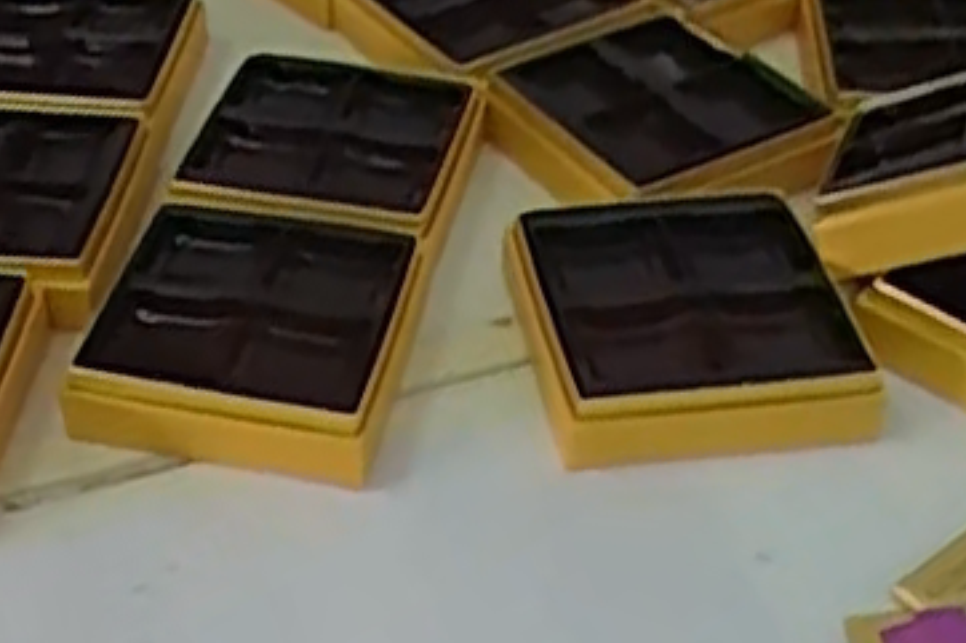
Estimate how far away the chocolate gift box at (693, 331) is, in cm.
49.6
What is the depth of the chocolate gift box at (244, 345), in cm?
51.2
